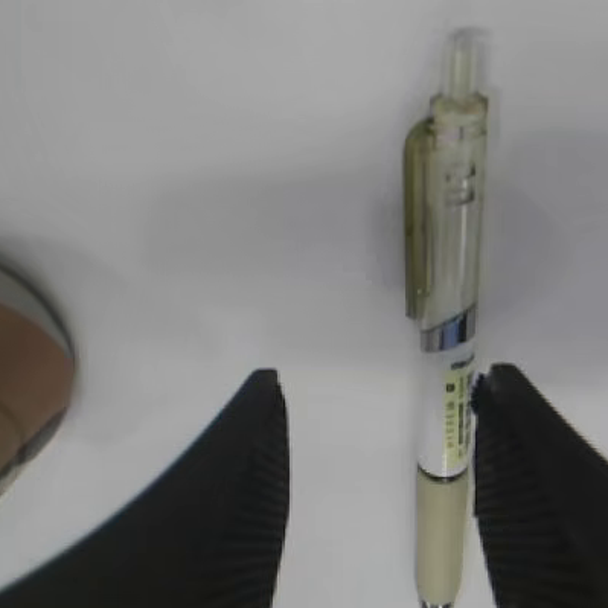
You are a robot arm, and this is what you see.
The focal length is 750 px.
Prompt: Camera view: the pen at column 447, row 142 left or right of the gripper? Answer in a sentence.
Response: With the gripper as reference, the pen at column 447, row 142 sits to the right.

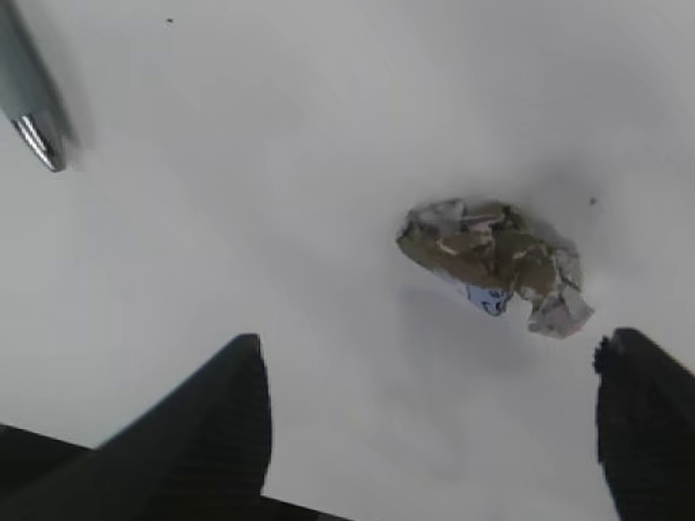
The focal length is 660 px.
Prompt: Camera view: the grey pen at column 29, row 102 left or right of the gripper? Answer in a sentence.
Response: With the gripper as reference, the grey pen at column 29, row 102 sits to the left.

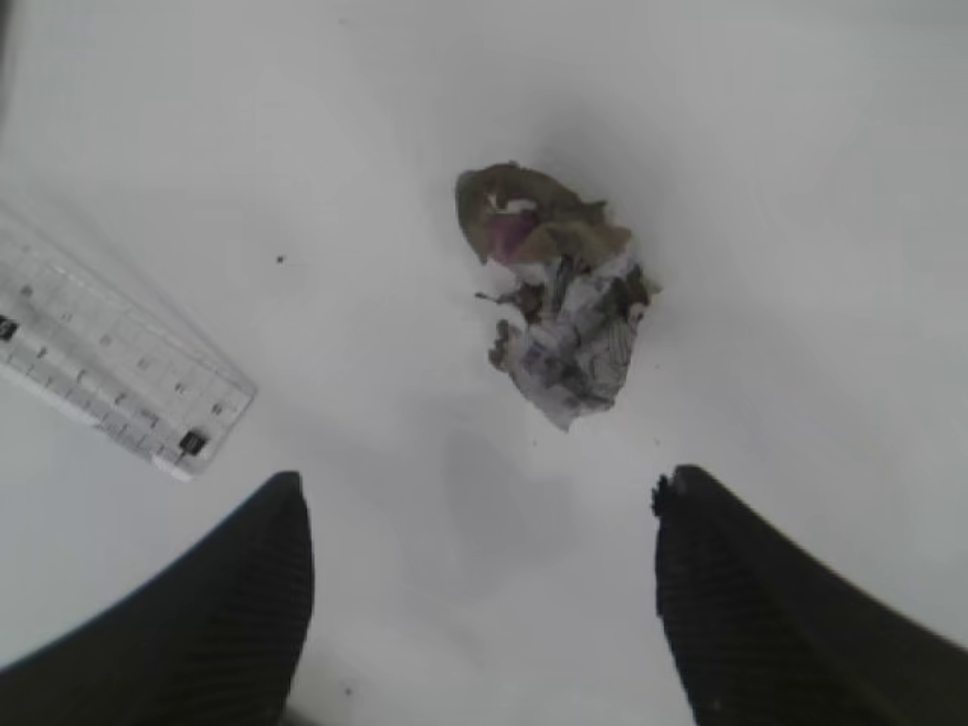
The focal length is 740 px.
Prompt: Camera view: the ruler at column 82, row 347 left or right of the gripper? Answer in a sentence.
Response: With the gripper as reference, the ruler at column 82, row 347 sits to the left.

